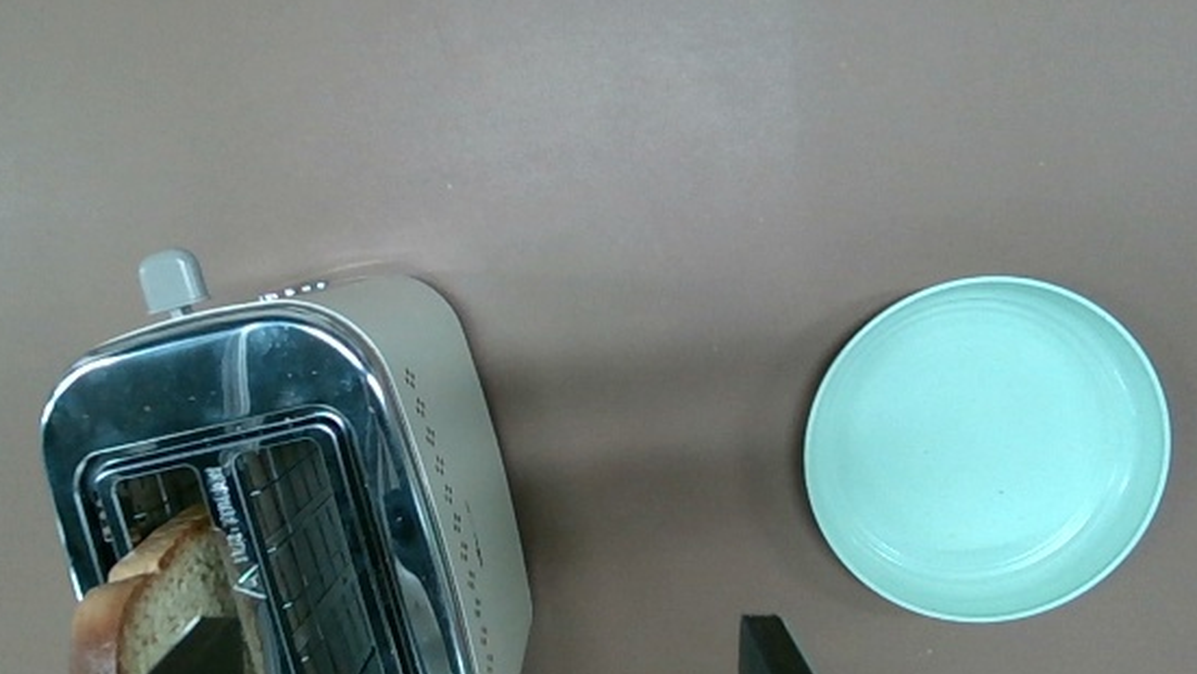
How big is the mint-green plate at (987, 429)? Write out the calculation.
True size ≈ 19.9 cm
Edge pixels: (823, 531), (1149, 368)
Size in pixels = √((1149 - 823)² + (531 - 368)²) = 364 px
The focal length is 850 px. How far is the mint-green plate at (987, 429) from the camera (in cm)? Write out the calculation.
Distance from the camera = focal length · true size / size in pixels = 850 · 19.9 / 364 = 46.5 cm
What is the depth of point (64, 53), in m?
0.500
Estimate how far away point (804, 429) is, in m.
0.494
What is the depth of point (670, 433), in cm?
50.1
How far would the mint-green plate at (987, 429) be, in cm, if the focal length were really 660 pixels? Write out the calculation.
Distance from the camera = focal length · true size / size in pixels = 660 · 19.9 / 364 = 36.1 cm
